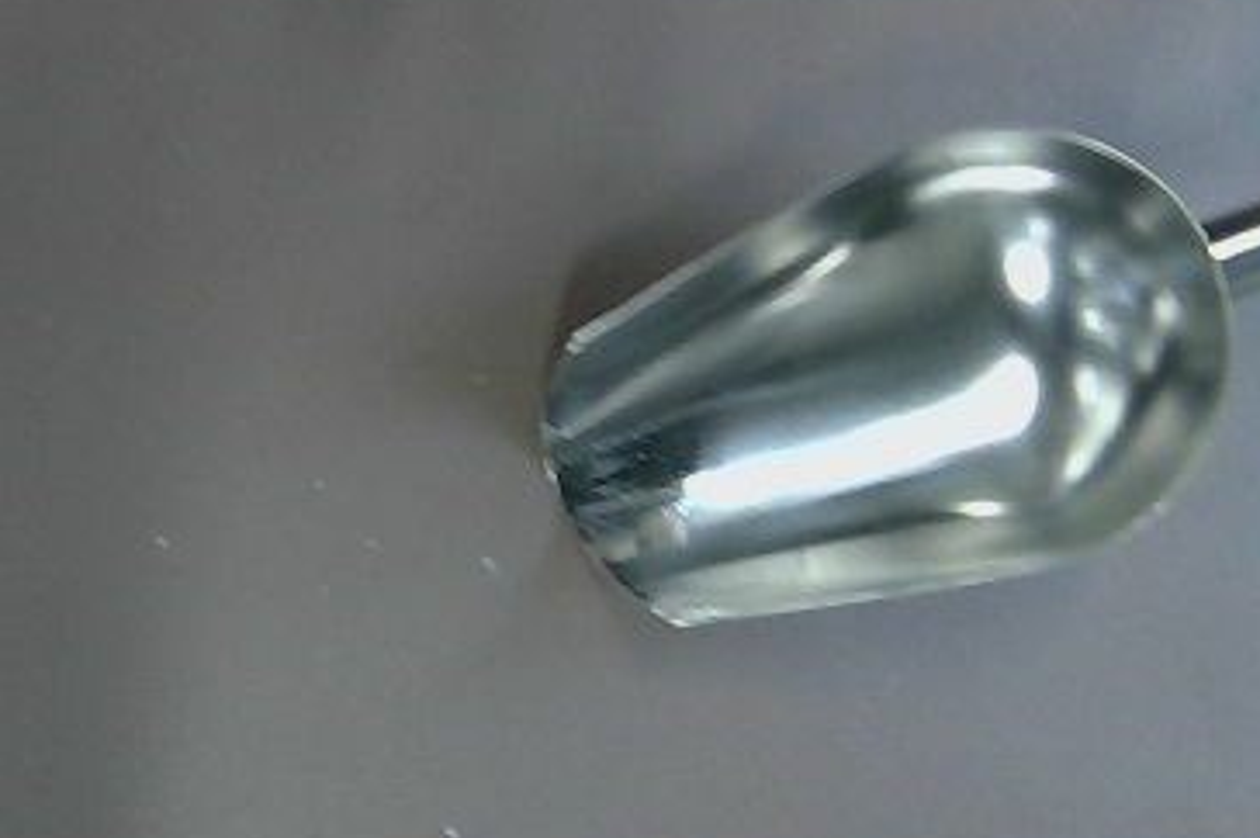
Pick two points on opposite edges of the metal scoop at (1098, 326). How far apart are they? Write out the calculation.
Real size ≈ 8.6 cm
Edges: (1004, 132), (1176, 487)
Apparent size = √((1176 - 1004)² + (487 - 132)²) = 394 px
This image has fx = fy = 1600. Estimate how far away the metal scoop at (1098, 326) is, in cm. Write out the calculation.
Depth = focal length · real size / apparent size = 1600 · 8.6 / 394 = 34.9 cm
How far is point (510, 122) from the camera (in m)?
0.37
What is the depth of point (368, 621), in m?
0.37
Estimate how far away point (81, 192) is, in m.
0.36
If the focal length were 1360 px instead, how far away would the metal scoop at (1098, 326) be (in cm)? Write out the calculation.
Depth = focal length · real size / apparent size = 1360 · 8.6 / 394 = 29.7 cm
